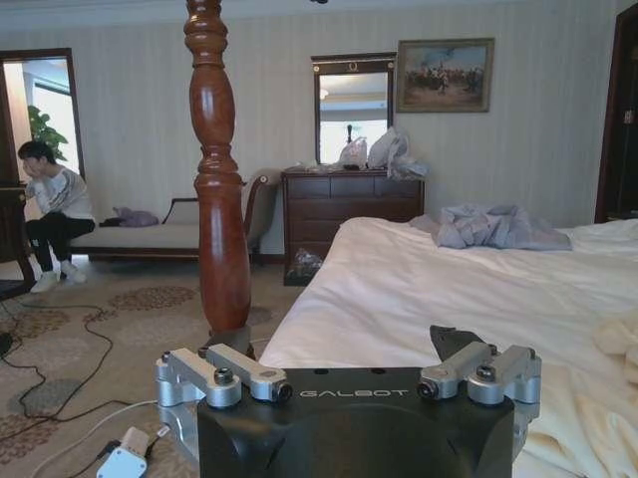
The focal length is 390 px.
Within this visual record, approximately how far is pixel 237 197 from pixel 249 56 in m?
3.37

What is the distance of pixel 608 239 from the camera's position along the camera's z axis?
4.562ft

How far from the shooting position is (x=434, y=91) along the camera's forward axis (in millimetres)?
3489

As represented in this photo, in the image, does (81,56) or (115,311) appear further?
(81,56)

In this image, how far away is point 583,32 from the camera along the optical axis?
329.6cm

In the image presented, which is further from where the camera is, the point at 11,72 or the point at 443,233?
the point at 11,72

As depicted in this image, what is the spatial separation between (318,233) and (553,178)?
7.123 ft

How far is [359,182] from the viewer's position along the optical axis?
321.4cm

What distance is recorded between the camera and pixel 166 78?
3.74 m

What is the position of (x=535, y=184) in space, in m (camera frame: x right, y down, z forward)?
(1.928, -0.530, 3.528)

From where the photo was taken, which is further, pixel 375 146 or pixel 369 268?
pixel 375 146

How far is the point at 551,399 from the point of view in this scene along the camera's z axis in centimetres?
34.1

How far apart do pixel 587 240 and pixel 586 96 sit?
2.75 meters

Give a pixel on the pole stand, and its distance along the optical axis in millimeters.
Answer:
(221, 199), 709 millimeters

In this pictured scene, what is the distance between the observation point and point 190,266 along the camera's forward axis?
148.38 inches

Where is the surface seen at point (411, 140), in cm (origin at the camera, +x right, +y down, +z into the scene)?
(81.5, -93.7, 358.5)

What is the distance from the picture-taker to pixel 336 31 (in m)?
3.51

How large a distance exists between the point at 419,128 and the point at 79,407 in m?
3.22
